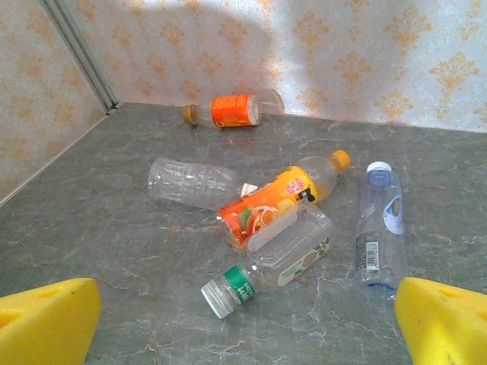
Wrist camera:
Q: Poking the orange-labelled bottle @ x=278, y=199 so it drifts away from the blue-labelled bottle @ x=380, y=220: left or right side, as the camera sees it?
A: right
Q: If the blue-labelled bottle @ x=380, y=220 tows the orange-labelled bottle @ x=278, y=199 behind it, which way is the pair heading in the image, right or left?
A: right
